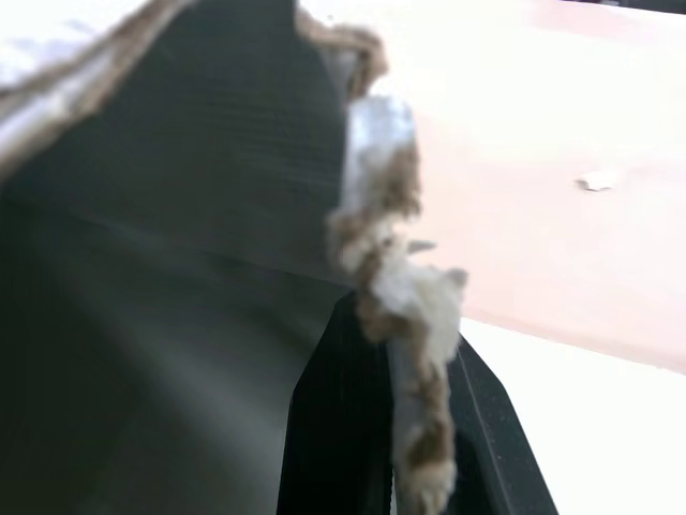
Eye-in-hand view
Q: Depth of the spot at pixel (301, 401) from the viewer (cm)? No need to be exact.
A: about 6 cm
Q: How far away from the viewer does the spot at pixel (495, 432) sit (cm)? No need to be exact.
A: about 6 cm
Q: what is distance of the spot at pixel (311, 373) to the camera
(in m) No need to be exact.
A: about 0.07 m
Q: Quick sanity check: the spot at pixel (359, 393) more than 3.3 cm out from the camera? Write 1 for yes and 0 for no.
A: 1
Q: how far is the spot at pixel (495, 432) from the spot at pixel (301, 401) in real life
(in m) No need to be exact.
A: about 0.03 m
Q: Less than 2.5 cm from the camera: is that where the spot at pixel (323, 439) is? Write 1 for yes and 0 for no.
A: 0
